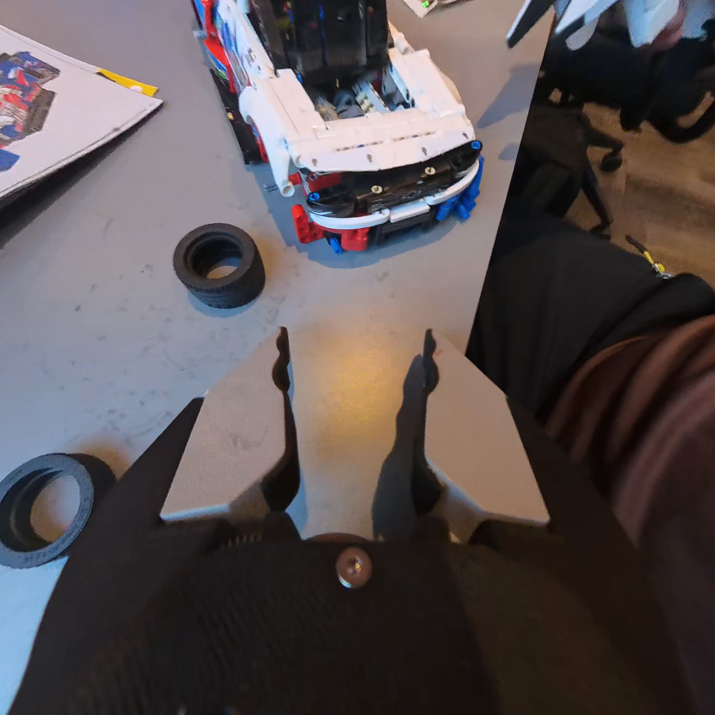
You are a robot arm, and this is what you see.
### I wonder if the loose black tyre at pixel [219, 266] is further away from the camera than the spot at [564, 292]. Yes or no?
no

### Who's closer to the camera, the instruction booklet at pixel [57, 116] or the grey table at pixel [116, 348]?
The grey table sits closer.

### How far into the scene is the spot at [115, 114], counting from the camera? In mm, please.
Estimated at 214 mm.

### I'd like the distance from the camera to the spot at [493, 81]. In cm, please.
Roughly 25.5 cm.

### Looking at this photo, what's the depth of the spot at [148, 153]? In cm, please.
Its depth is about 20.7 cm.

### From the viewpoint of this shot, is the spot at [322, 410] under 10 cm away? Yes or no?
no

